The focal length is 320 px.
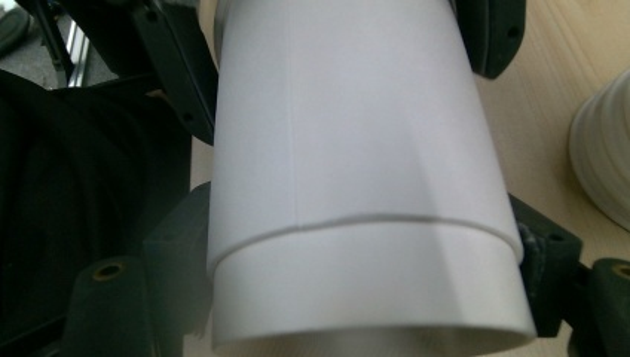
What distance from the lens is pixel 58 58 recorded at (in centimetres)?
79.3

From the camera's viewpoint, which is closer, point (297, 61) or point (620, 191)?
point (297, 61)

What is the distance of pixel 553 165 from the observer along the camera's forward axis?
0.529 ft

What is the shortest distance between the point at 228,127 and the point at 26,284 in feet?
0.64

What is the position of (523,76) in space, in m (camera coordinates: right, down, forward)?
(0.118, -0.057, 0.180)

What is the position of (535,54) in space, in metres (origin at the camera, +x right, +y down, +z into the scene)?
(0.127, -0.071, 0.184)

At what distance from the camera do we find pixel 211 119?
0.312 feet

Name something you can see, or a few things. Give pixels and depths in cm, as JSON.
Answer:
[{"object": "held cup", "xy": [605, 164], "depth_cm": 13.8}]

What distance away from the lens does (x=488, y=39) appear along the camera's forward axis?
83 millimetres

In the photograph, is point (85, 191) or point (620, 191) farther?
point (85, 191)

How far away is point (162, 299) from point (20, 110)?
0.806ft

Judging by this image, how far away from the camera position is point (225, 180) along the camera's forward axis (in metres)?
0.06

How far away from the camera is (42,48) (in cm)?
85.9

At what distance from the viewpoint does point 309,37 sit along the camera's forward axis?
62 millimetres

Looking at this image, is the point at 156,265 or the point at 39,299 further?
the point at 39,299

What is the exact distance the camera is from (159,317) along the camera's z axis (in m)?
0.06

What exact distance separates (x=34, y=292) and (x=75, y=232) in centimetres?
3.6

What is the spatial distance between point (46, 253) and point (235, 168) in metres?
0.20
